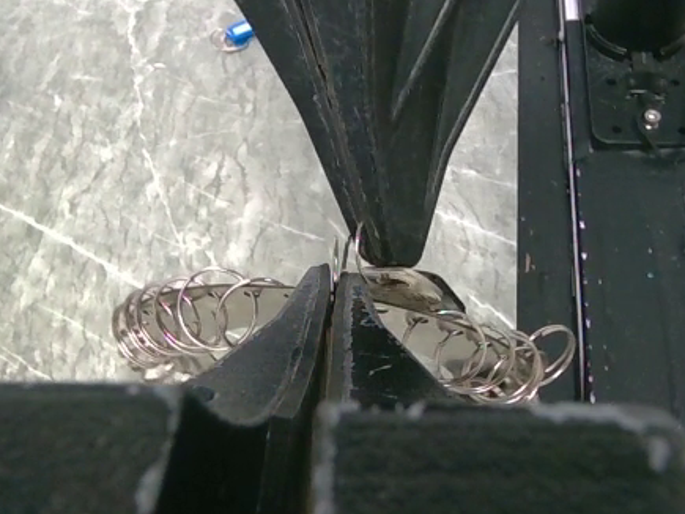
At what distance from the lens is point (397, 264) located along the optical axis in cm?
14.8

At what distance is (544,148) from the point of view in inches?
15.64

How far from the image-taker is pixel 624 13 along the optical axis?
0.379m

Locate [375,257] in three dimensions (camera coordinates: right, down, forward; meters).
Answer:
(0.008, 0.000, 0.149)

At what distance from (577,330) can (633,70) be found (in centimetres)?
18.5

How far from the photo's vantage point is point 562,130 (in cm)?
40.1

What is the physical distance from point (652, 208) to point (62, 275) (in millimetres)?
374

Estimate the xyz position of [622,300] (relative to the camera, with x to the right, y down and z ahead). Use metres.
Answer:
(0.156, 0.024, 0.340)

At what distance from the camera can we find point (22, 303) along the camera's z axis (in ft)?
1.326

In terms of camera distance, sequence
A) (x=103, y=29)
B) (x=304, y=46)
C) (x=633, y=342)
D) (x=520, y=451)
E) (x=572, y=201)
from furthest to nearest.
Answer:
1. (x=103, y=29)
2. (x=572, y=201)
3. (x=633, y=342)
4. (x=304, y=46)
5. (x=520, y=451)

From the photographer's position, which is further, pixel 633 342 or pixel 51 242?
pixel 51 242

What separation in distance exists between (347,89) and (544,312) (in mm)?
259

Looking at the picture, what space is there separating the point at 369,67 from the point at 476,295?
0.837 ft

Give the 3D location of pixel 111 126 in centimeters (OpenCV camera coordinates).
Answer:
(-17.4, -9.8, 46.3)

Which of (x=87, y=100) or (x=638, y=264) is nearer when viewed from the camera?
(x=638, y=264)

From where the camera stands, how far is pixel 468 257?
1.210ft

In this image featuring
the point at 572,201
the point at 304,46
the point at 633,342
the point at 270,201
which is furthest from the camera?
the point at 270,201

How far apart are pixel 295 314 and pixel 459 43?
0.265ft

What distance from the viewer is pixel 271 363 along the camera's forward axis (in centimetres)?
9.2

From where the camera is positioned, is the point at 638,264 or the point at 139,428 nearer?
the point at 139,428

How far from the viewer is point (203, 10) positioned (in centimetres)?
50.8

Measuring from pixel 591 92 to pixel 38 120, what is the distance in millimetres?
410

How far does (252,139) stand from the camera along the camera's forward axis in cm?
43.6
